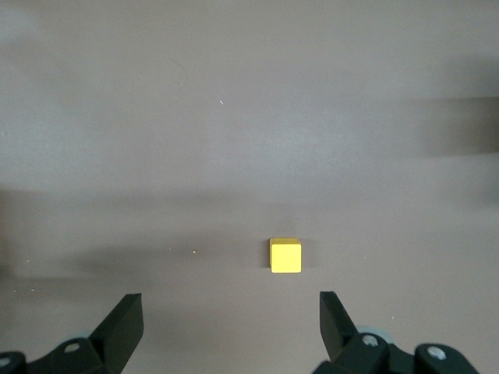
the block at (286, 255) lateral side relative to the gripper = right
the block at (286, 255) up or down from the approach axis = down
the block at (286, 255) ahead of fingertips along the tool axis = 33 cm
